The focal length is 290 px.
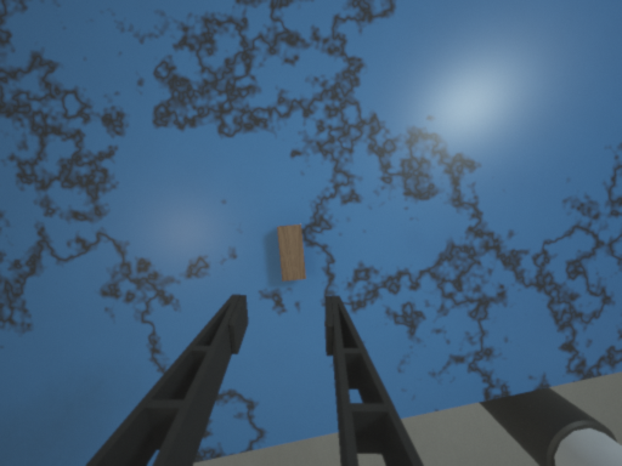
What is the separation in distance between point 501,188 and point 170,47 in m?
0.406

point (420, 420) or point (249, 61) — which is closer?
point (249, 61)

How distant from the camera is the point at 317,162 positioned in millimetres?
328

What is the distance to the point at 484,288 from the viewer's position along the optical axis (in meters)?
0.344

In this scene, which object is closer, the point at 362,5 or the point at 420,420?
the point at 362,5

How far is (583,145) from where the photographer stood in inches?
13.33

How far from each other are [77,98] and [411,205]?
0.389 metres

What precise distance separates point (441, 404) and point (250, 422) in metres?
0.231

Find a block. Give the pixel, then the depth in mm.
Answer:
(292, 253), 310 mm

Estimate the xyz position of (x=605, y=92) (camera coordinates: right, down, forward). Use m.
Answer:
(0.343, -0.164, 0.336)

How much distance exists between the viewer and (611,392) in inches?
53.73

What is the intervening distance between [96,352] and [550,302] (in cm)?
53.9

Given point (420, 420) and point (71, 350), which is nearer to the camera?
point (71, 350)

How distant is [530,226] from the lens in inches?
13.46

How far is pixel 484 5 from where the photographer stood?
1.066 ft

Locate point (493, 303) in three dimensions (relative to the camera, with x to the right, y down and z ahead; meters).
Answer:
(0.219, 0.085, 0.346)

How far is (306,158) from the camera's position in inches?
12.89

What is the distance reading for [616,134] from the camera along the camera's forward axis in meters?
0.339
